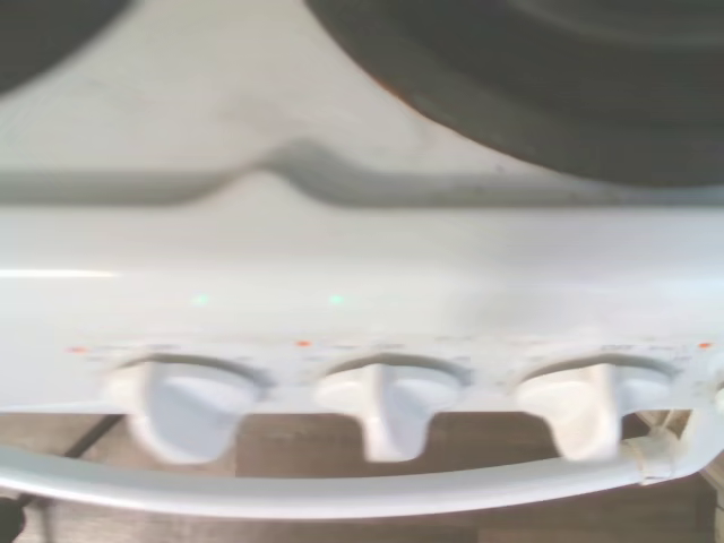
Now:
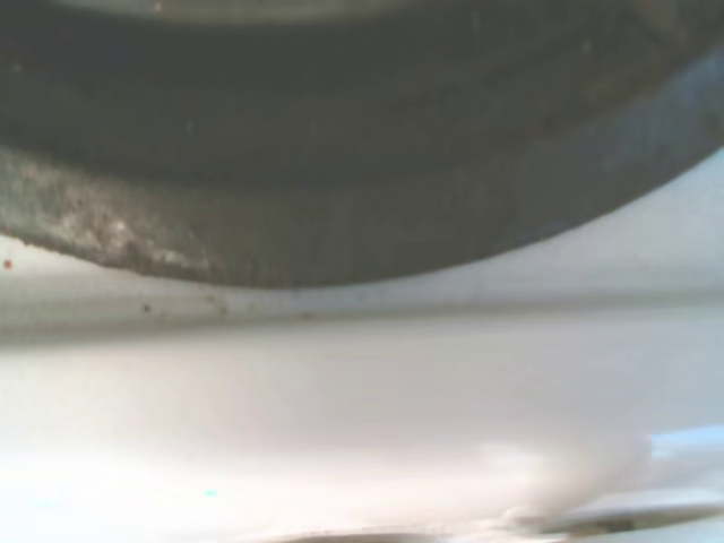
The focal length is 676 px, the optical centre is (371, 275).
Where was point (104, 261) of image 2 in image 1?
[549, 166]
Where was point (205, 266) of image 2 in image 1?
[604, 171]
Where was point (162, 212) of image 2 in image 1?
[585, 140]
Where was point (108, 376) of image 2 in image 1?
[558, 225]
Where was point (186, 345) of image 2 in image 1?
[596, 212]
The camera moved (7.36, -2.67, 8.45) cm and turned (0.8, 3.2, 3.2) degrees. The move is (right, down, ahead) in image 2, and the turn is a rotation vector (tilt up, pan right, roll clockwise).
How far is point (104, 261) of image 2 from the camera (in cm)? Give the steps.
Same point in image 1: (549, 166)
Lens distortion: small
With the camera's turn undone = (549, 166) rotated by (-0.8, -3.2, -3.2) degrees = (503, 168)
Disparity in x = 503 − 104 = 399 px
Pixels from centre = 503 − 371 = 132 px
Depth = (focal length × move right − pixels from centre × move ahead) ÷ disparity = (676 × 7.36 − 132 × 8.45) ÷ 399 = (4975.36 − 1115.4) ÷ 399 = 3859.96 ÷ 399 = 9.7 cm
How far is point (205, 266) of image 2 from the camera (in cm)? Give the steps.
Same point in image 1: (604, 171)
Lens distortion: small
With the camera's turn undone = (604, 171) rotated by (-0.8, -3.2, -3.2) degrees = (556, 171)
Disparity in x = 556 − 205 = 351 px
Pixels from centre = 556 − 371 = 185 px
Depth = (focal length × move right − pixels from centre × move ahead) ÷ disparity = (676 × 7.36 − 185 × 8.45) ÷ 351 = (4975.36 − 1563.25) ÷ 351 = 3412.11 ÷ 351 = 9.7 cm
